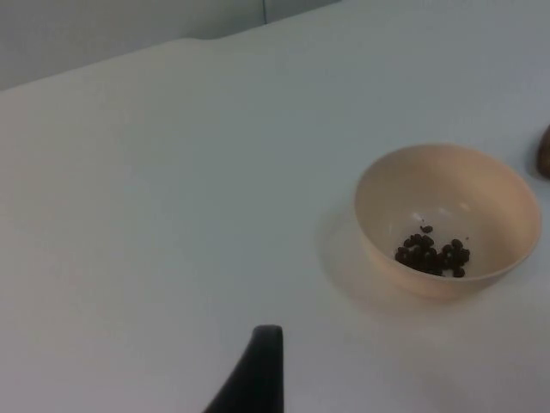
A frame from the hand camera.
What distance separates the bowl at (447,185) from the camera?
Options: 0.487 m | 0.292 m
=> 0.487 m
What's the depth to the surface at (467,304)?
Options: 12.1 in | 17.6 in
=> 17.6 in
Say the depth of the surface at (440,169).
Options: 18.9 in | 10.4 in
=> 18.9 in
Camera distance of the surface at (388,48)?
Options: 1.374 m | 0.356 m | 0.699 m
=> 0.699 m
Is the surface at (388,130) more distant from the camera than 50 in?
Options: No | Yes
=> No
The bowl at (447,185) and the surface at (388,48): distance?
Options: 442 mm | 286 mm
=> 286 mm
